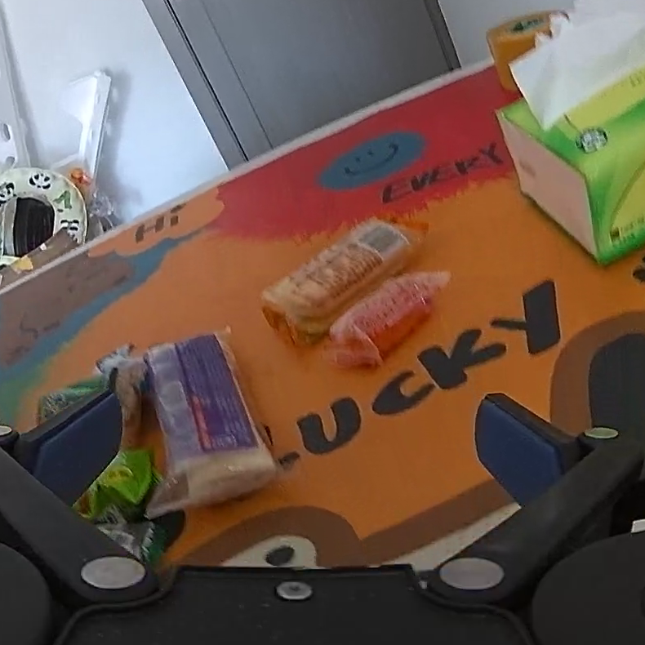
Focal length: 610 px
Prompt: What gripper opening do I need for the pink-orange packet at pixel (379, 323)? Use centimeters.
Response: about 2.8 cm

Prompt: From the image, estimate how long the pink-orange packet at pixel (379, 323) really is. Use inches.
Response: about 2.6 in

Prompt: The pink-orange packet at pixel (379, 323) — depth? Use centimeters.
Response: about 29.0 cm

